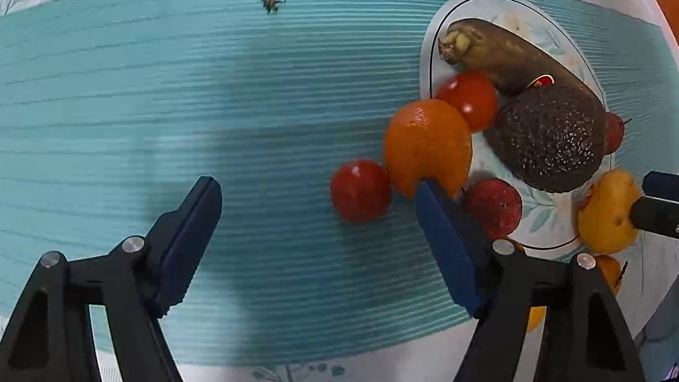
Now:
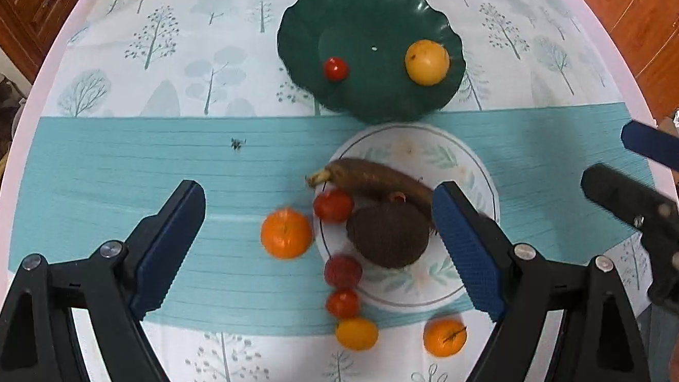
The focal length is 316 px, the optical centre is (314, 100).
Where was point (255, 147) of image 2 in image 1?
[304, 8]
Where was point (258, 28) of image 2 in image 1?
out of view
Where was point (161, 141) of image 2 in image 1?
[131, 15]
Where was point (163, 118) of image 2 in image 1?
out of view
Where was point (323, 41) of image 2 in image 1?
out of view
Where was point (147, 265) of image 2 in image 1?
on the gripper
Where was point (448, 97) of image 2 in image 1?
out of view
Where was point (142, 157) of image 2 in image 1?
[98, 45]
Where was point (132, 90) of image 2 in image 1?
out of view
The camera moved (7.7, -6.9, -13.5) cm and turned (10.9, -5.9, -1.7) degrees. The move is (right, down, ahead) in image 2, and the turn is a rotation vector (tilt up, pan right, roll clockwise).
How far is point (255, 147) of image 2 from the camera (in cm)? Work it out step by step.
Match in image 1: (304, 8)
Lens distortion: small
With the camera's turn undone = (304, 8) rotated by (-10.9, 5.9, 1.7) degrees = (338, 71)
Parallax in x = 338 - 255 = 83 px
Pixels from centre = 338 - 314 = 24 px
Depth = (focal length · move right - pixels from centre · move ahead) / parallax = (316 · 7.7 - 24 · (-13.5)) / 83 = (2433.2 - (-324)) / 83 = 2757.2 / 83 = 33.2 cm
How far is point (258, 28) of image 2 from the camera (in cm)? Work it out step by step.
Match in image 1: out of view, so can't triangulate
Depth ≈ 42.4 cm
